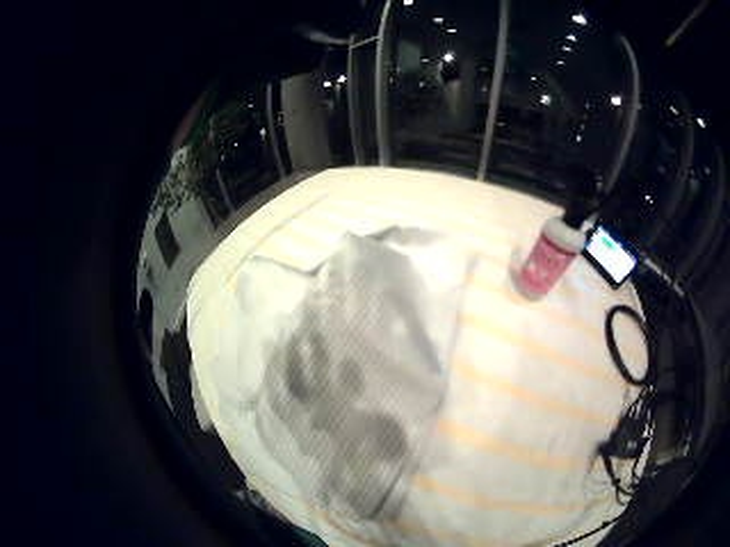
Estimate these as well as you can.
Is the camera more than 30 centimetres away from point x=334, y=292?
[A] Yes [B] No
B
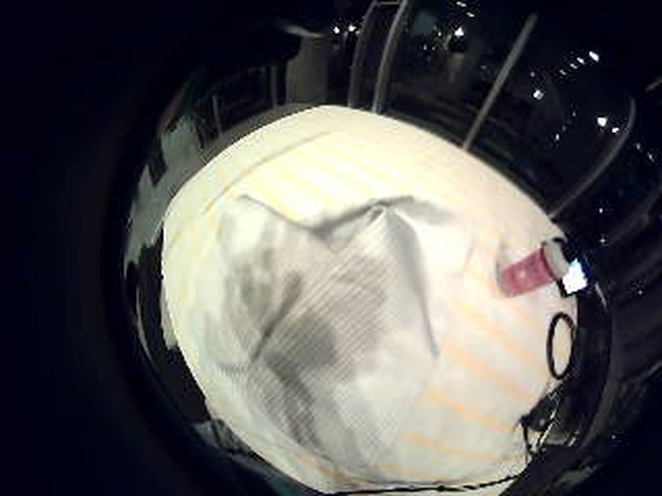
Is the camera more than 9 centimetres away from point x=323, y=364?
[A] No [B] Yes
B
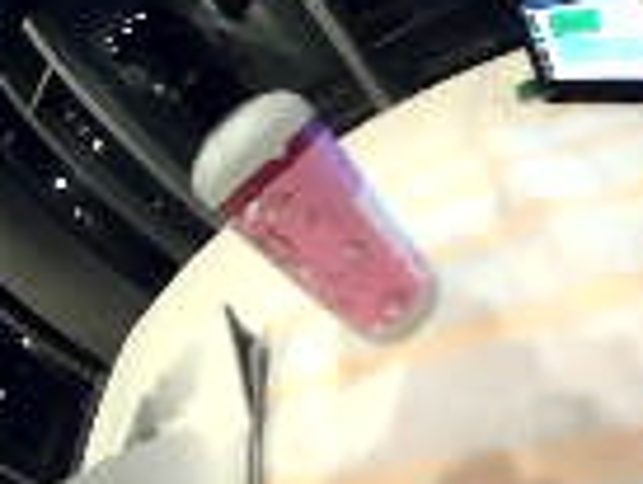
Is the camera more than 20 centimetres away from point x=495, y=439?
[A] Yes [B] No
B
